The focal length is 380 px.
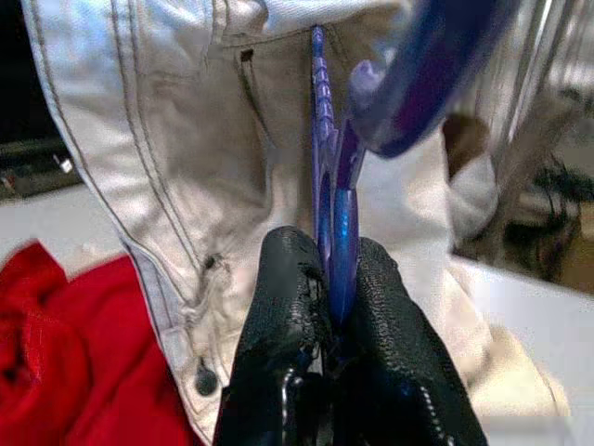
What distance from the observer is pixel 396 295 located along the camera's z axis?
6.6 cm

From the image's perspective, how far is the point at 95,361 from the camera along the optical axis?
263 millimetres

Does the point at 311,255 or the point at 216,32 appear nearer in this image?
the point at 311,255

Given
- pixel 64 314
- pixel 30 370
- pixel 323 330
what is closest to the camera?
pixel 323 330

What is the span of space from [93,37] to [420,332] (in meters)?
0.148

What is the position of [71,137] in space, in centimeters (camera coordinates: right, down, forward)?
(-8.9, -3.3, 14.9)

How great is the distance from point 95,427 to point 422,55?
0.272m

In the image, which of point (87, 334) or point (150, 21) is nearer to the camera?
point (150, 21)

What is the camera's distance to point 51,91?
5.50 inches

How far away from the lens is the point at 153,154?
0.557 ft

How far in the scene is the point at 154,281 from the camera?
0.195m

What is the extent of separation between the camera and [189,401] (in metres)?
0.223

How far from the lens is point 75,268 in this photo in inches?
16.20

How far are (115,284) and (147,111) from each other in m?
0.237

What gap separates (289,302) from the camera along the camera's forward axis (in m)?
0.062

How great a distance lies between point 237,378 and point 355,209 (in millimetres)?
34

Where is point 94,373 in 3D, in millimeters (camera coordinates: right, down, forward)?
(-138, 104, 256)

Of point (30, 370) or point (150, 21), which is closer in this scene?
point (150, 21)

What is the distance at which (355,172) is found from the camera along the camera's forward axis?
64 mm

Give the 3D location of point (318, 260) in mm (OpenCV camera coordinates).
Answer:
(4, 8, 75)

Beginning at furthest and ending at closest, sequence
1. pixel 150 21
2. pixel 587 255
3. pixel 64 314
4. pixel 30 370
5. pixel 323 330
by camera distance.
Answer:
1. pixel 587 255
2. pixel 64 314
3. pixel 30 370
4. pixel 150 21
5. pixel 323 330

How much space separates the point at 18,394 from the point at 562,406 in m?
0.412

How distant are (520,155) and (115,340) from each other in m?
1.091
